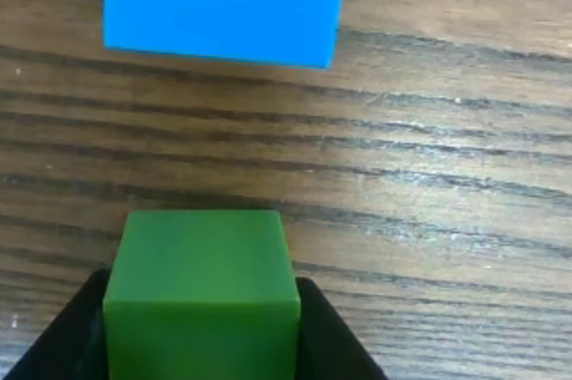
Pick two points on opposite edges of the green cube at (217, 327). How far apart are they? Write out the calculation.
Actual size ~ 2.6 cm
Endpoints: (105, 327), (297, 327)
Size in pixels = 297 - 105 = 192 px
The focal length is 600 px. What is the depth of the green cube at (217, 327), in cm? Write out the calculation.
Distance = focal length * actual size / size in pixels = 600 * 2.6 / 192 = 8.1 cm
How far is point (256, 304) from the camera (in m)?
0.079
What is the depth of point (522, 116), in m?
0.097
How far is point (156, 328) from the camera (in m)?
0.079
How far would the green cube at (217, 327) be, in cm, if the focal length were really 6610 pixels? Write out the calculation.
Distance = focal length * actual size / size in pixels = 6610 * 2.6 / 192 = 89.5 cm
